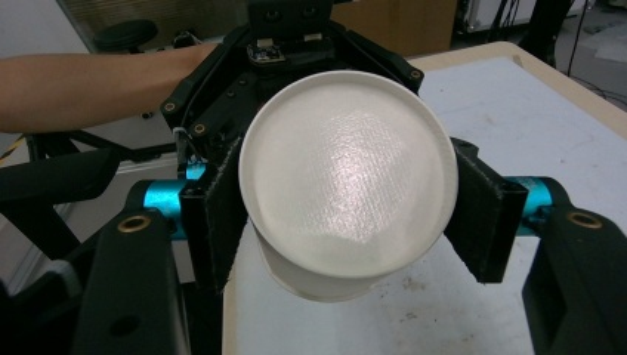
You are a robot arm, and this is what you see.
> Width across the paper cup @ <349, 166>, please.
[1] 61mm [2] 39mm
1
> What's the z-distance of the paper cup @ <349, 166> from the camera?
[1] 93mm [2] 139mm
1
